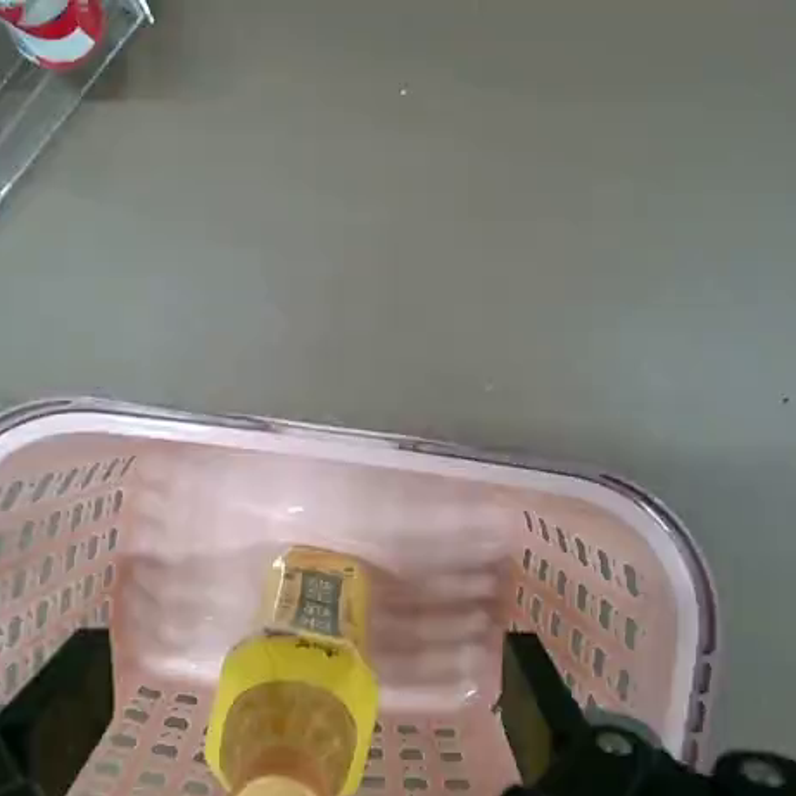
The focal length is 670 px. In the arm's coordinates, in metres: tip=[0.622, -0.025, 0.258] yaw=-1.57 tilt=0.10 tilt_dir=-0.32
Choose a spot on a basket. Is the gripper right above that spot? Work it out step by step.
Basket: pixel (76, 513)
Going straight down, the gripper lands at: (327, 494)
Gap right in the picture ≈ -0.126 m
Gap up in the picture ≈ 0.000 m
Picture right, in the arm's axes = (cos(yaw), sin(yaw)) = (cos(-1.57), sin(-1.57)) = (0.001, -1.000)
Picture up, in the arm's axes = (-sin(yaw), cos(yaw)) = (1.000, 0.001)
Move = gap right × picture right + gap up × picture up = -0.126 × (0.001, -1.000) + 0.000 × (1.000, 0.001) = (0.000, 0.126) m
New position = tip + move = (0.622, -0.025) + (0.000, 0.126) = (0.622, 0.101) m
Length of the move = √(0.000² + 0.126²) = 0.126 m
Lined up (within 0.02 m)? 0.126 ≥ 0.02, so no
